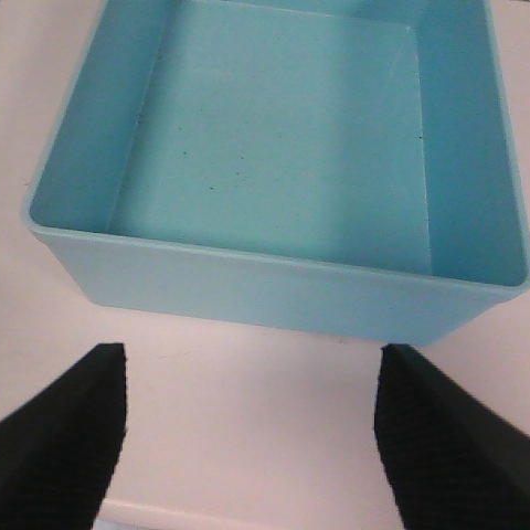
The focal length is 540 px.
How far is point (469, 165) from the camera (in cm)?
32.2
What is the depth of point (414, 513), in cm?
9.7
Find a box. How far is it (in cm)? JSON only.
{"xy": [295, 165], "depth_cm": 39.0}
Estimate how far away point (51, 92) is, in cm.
41.6
